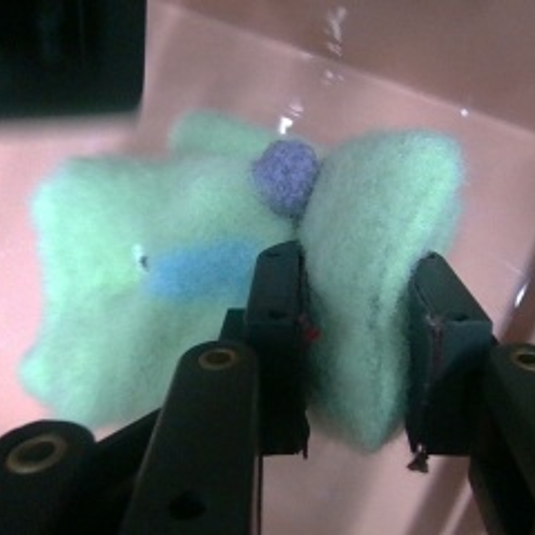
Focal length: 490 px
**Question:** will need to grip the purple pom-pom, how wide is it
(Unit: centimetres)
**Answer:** 1.2 cm.

